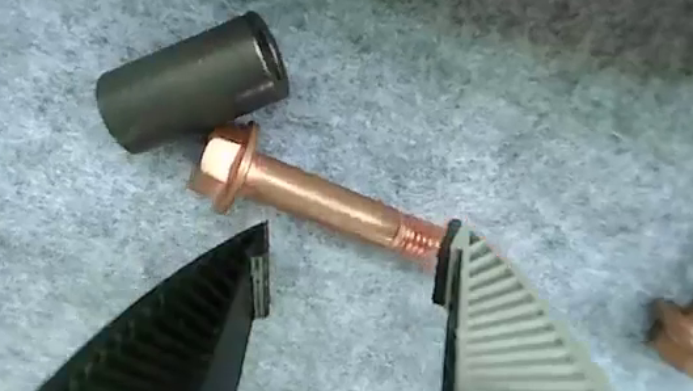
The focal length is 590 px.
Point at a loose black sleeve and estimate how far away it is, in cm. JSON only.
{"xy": [194, 82], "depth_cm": 11.3}
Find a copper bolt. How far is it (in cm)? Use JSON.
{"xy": [316, 205], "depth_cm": 12.7}
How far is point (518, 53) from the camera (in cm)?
11.4
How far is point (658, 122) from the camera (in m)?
0.120
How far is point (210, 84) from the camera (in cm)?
11.3
